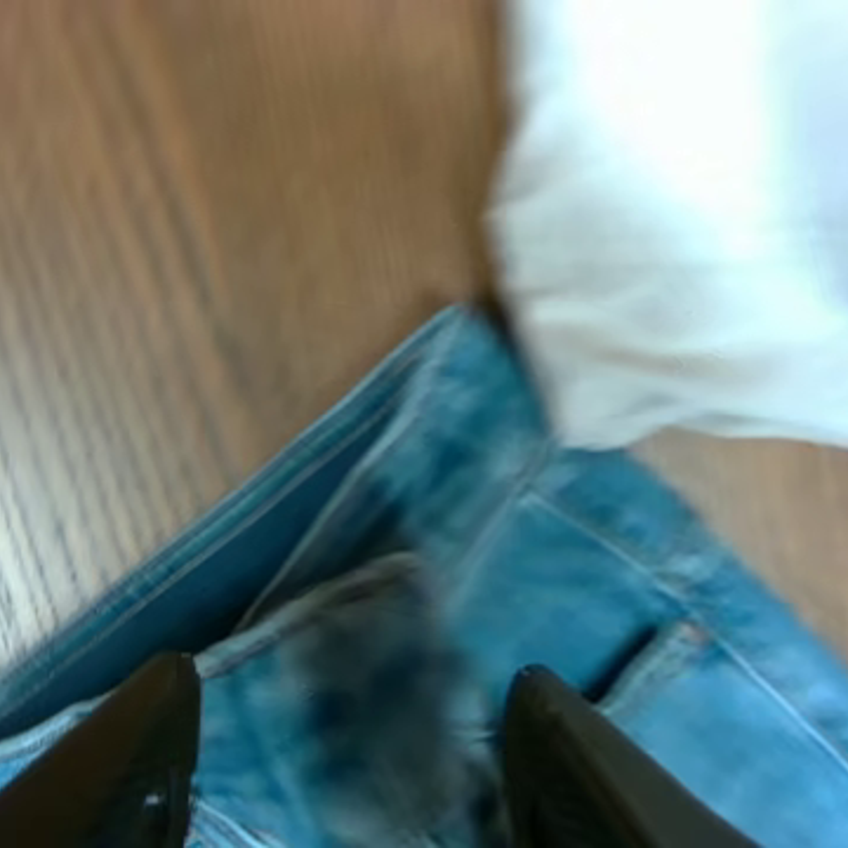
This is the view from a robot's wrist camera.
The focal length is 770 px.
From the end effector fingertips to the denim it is 13.3 centimetres.
